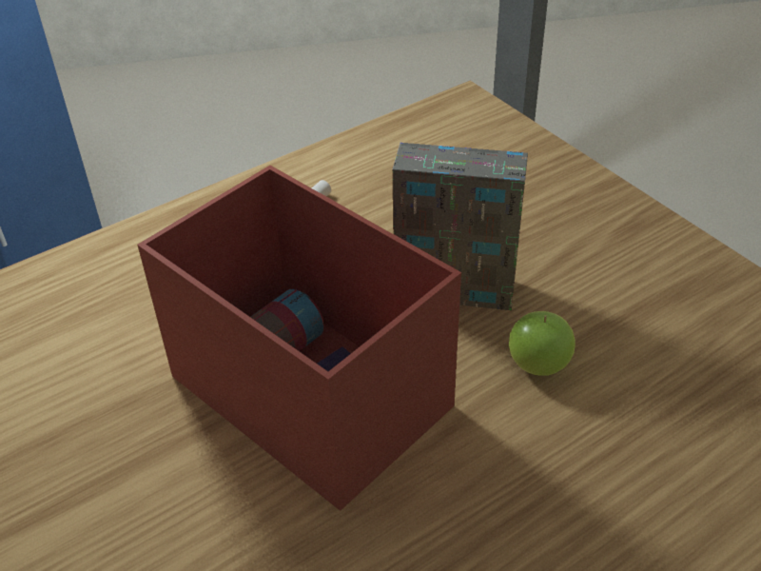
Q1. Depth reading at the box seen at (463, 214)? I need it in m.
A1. From the lens, the box seen at (463, 214) is about 1.14 meters away.

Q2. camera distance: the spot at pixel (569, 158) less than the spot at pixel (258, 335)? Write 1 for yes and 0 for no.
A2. 0

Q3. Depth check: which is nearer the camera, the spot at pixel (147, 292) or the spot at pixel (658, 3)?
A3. Checking the spot at pixel (147, 292) against the spot at pixel (658, 3), the one with less depth is the spot at pixel (147, 292).

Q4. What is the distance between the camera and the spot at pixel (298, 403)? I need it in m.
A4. The spot at pixel (298, 403) appears at a camera distance of 0.94 meters.

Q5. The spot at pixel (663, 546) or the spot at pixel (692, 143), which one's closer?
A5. From the camera's viewpoint, the closer of the spot at pixel (692, 143) and the spot at pixel (663, 546) is the spot at pixel (663, 546).

